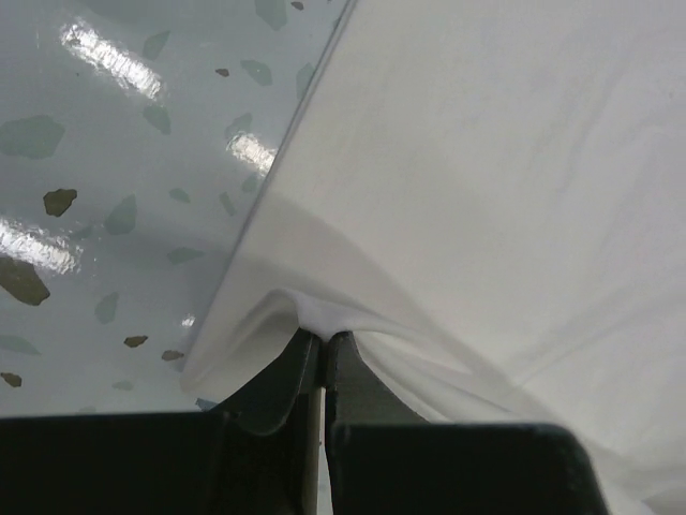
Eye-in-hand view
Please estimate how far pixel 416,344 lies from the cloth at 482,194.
Approximately 9.2 centimetres.
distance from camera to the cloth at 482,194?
Around 23.0 centimetres.
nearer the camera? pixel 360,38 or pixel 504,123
Pixel 360,38 is nearer the lens.
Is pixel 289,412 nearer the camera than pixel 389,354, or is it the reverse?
Pixel 289,412 is closest.
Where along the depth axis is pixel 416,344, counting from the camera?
24.0 centimetres or so.
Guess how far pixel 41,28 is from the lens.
That's 14.0 centimetres.
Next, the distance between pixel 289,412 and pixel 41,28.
Estimated: 15.7 centimetres.
